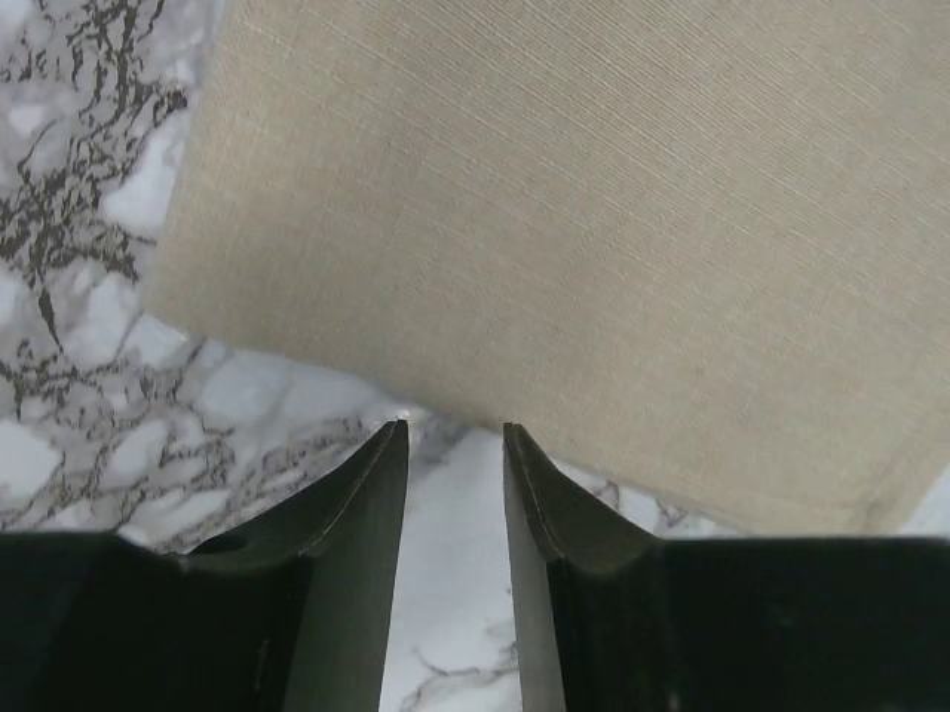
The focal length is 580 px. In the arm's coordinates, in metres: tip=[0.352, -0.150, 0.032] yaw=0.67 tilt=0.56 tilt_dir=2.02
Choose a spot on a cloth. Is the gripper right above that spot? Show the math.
Cloth: at (639, 230)
Where the gripper would land: (448, 410)
Error right in the image ≈ 0.051 m
Error up in the image ≈ 0.049 m
Image right, in the arm's axes = (cos(yaw), sin(yaw)) = (cos(0.67), sin(0.67)) = (0.784, 0.621)
Image up, in the arm's axes = (-sin(yaw), cos(yaw)) = (-0.621, 0.784)
Move = error right · image right + error up · image up = 0.051 · (0.784, 0.621) + 0.049 · (-0.621, 0.784) = (0.010, 0.070) m
Goal = tip + move = (0.352, -0.150) + (0.010, 0.070) = (0.362, -0.080) m
Length of the move = √(0.010² + 0.070²) = 0.071 m
Lined up (within 0.02 m)? 0.071 ≥ 0.02, so no
